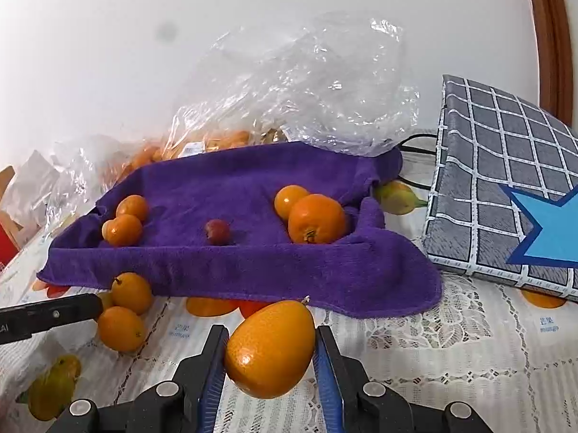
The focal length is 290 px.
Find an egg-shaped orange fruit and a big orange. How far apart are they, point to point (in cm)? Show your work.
Egg-shaped orange fruit: pixel (268, 352), depth ~ 9.9 cm
Big orange: pixel (316, 217), depth ~ 19.5 cm
Offset in the image plane ~ 6.8 cm
Depth offset = 19.5 - 9.9 = 9.6 cm
Distance = sqrt(offset in the image plane**2 + depth offset**2) = sqrt(6.8**2 + 9.6**2) = 11.8 cm
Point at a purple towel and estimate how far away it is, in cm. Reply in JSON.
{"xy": [372, 273], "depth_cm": 15.8}
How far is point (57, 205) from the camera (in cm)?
40.2
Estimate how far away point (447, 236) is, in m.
0.17
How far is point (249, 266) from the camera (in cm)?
18.8
